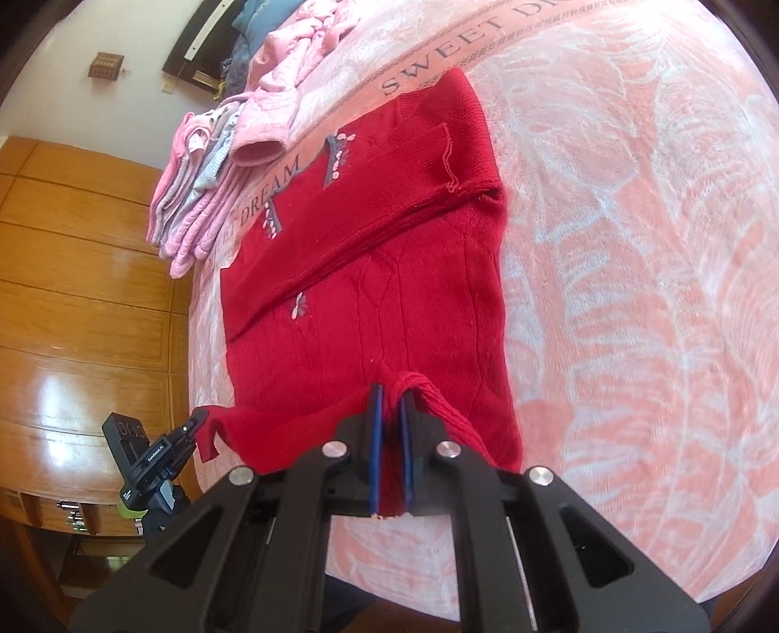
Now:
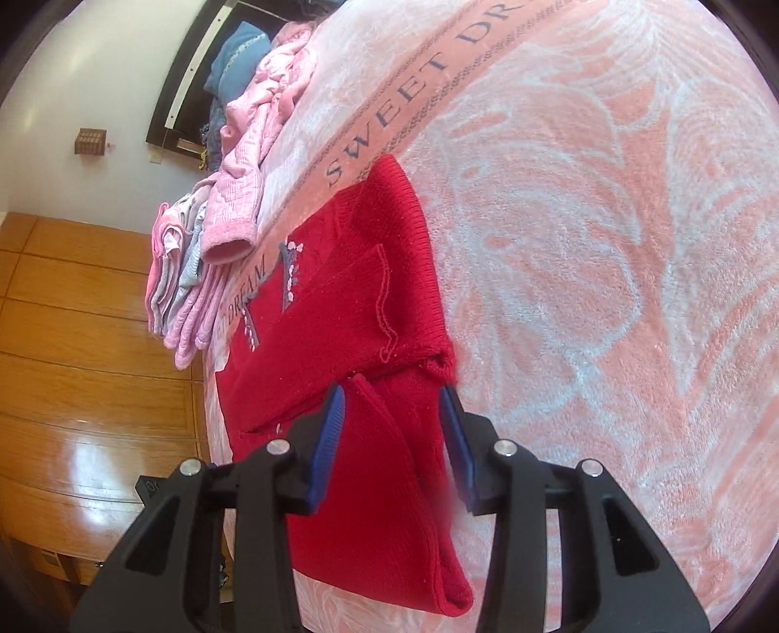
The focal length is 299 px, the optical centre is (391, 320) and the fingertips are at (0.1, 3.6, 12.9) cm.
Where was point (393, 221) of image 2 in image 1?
[460, 108]
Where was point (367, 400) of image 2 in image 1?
[420, 237]
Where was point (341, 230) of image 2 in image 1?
[402, 119]
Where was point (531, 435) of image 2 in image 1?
[571, 244]
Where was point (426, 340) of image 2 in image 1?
[488, 177]
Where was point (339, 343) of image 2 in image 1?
[398, 190]
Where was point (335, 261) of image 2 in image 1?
[396, 138]
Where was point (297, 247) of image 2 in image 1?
[348, 137]
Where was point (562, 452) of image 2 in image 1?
[597, 255]
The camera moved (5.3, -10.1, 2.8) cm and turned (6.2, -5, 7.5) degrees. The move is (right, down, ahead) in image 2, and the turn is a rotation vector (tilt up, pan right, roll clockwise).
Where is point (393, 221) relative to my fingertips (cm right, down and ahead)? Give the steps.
Same point in image 1: (460, 108)
Lens distortion: too large to triangulate
Estimated depth ~ 19.1 cm
Right of the camera ~ 0.1 cm
Down from the camera ~ -6.6 cm
Offset = (right, down, depth) - fingertips = (0.1, -6.6, 19.1) - (0.1, 3.6, 12.9) = (0.0, -10.2, 6.2) cm
Would closing now pinch that exact spot? no
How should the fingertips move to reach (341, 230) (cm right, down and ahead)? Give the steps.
Same point in image 1: (402, 119)
Lens distortion: too large to triangulate
Estimated depth ~ 25.1 cm
Right of the camera ~ -4.4 cm
Down from the camera ~ -7.8 cm
Offset = (right, down, depth) - fingertips = (-4.4, -7.8, 25.1) - (0.1, 3.6, 12.9) = (-4.5, -11.4, 12.2) cm
Would closing now pinch that exact spot? no
